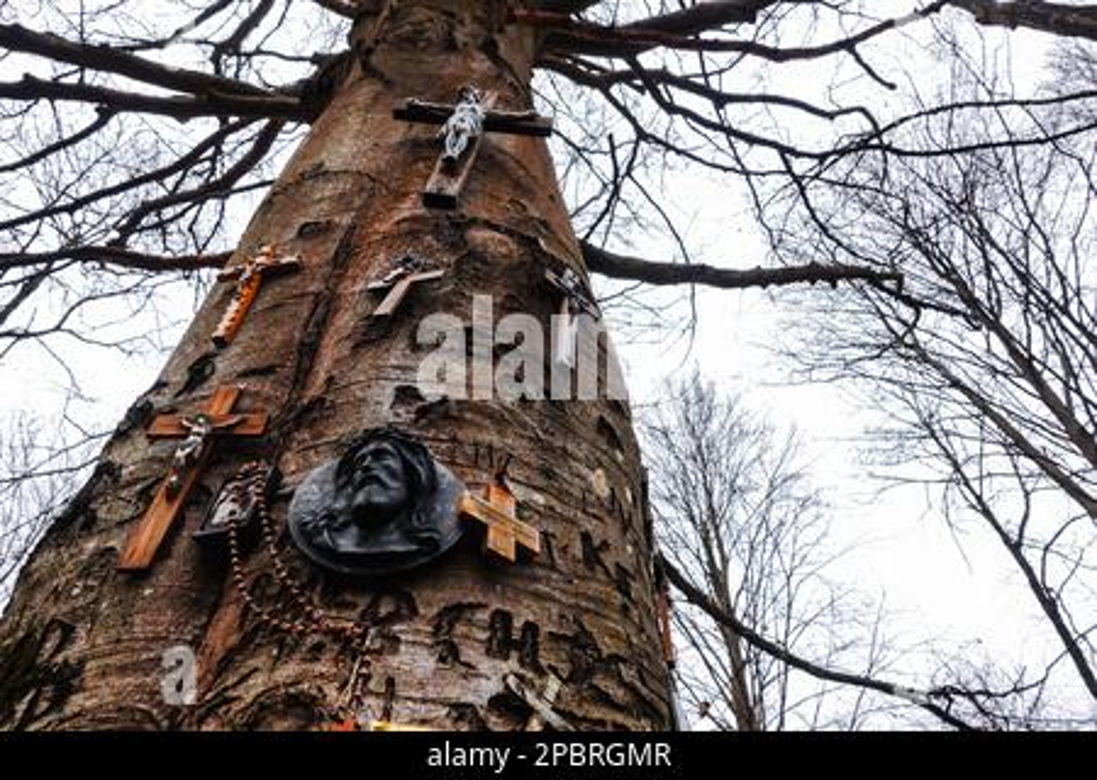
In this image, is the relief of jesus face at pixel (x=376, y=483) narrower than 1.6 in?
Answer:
No.
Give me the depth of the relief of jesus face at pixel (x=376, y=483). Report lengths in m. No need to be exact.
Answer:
1.26 m.
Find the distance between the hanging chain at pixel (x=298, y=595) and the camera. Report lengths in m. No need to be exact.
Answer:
1.21 m.
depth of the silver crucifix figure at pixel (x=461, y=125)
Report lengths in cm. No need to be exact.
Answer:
203 cm.
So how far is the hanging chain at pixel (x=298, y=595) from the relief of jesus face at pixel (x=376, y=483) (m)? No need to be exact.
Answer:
0.14 m.
